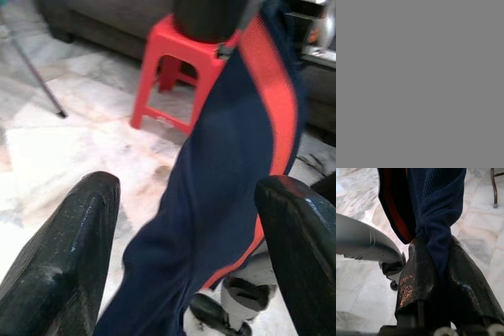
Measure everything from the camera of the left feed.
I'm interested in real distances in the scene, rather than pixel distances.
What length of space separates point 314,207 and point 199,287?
0.562 ft

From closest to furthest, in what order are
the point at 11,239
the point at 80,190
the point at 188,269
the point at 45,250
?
the point at 45,250
the point at 80,190
the point at 188,269
the point at 11,239

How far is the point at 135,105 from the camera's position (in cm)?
117.7

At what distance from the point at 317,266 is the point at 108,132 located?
1173 millimetres

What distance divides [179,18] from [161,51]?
0.125 metres

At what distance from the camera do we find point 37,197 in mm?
955

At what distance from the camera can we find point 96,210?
7.1cm

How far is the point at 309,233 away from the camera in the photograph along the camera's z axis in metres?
0.066

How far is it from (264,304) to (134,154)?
2.542 feet

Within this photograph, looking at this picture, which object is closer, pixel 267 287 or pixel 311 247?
pixel 311 247

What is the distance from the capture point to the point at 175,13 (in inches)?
37.43

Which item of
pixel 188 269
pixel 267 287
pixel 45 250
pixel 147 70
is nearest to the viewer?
pixel 45 250

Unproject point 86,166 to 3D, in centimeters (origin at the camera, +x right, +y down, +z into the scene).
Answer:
(-30.8, -0.7, 106.2)

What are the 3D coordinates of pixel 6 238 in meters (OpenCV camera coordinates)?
(-0.498, 0.217, 0.863)

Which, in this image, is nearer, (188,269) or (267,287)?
(188,269)

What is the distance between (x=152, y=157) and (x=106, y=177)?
1057 millimetres

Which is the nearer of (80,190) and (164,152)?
(80,190)

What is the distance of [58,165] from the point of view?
3.423 ft

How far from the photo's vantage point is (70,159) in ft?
3.502

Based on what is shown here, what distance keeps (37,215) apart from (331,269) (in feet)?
3.230

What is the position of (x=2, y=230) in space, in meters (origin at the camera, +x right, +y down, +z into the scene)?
(-0.517, 0.196, 0.873)

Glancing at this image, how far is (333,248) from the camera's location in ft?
0.198

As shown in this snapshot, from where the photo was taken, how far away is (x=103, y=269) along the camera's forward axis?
0.256ft
